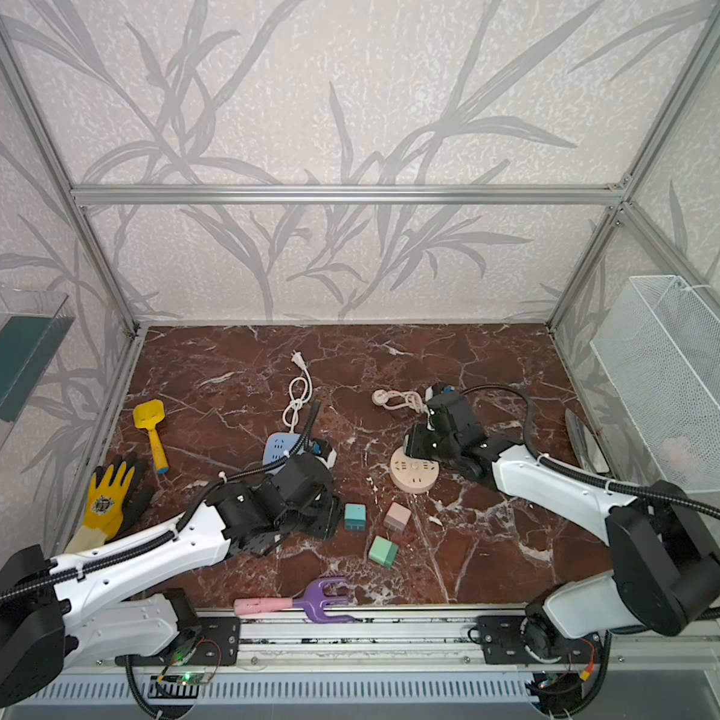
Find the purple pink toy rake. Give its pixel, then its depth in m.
(315, 600), 0.786 m
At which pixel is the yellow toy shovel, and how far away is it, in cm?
(146, 415), 102.6 cm
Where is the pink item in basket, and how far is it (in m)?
(676, 451), 0.761 m
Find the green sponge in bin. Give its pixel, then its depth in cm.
(2, 382), 64.1 cm
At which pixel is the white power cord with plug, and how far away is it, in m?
(300, 389), 1.097 m
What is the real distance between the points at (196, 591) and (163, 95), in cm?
92.1
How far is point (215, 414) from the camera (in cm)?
105.2
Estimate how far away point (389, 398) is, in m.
1.06
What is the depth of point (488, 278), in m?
1.18
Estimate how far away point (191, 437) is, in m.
1.01
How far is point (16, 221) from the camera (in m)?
0.83
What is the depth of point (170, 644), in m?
0.63
